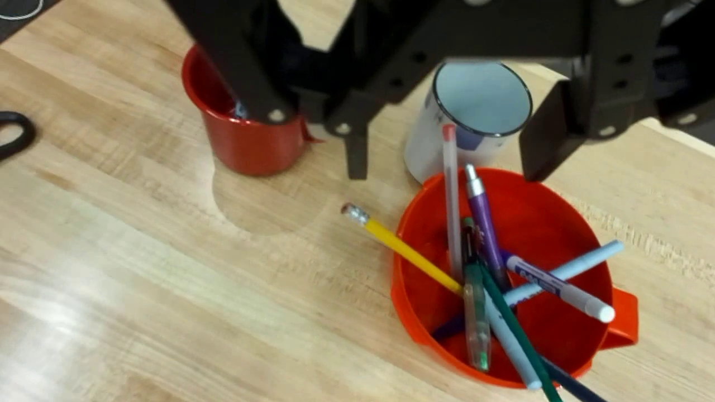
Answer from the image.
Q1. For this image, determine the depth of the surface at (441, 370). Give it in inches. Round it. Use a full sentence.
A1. The surface at (441, 370) is at a depth of 8 inches.

